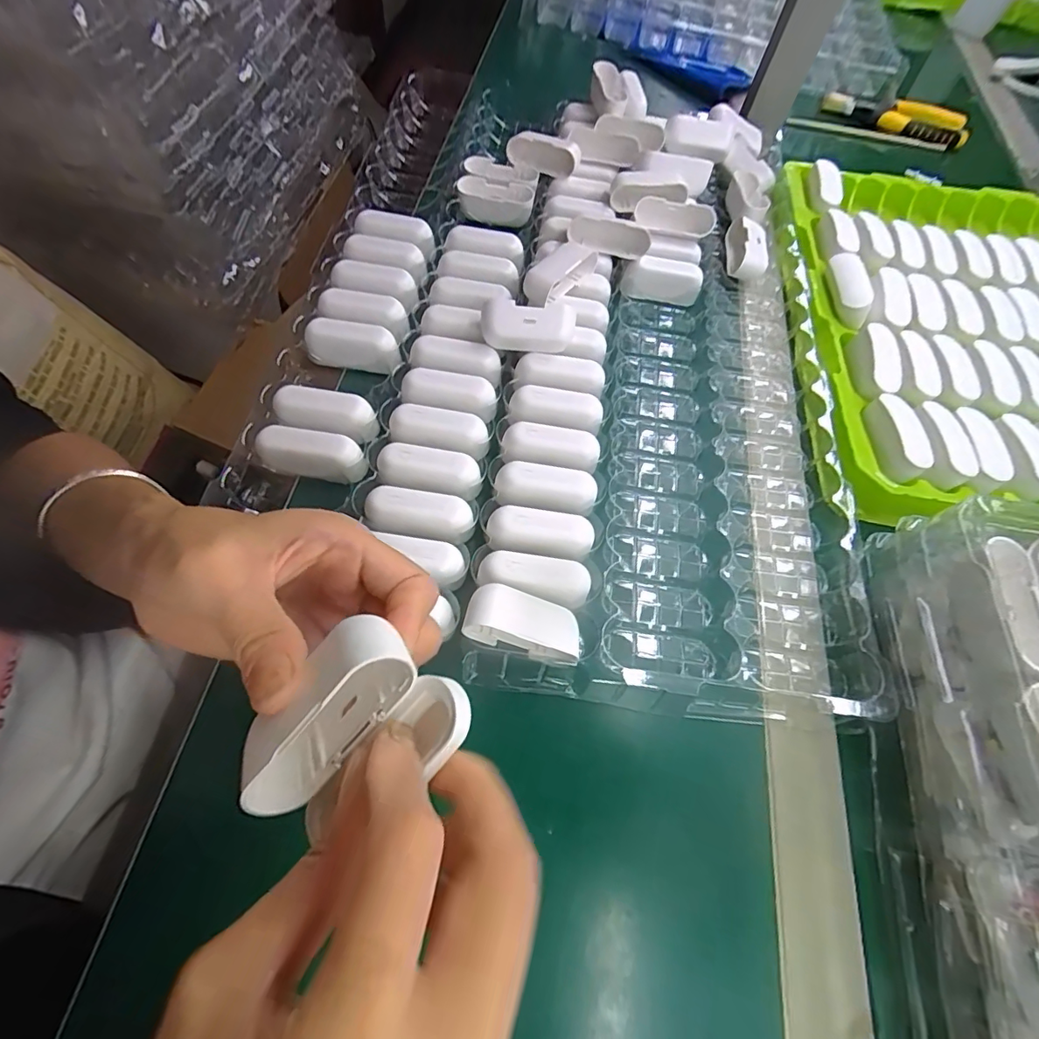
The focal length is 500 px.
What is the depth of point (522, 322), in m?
0.335
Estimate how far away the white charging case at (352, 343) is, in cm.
35.0
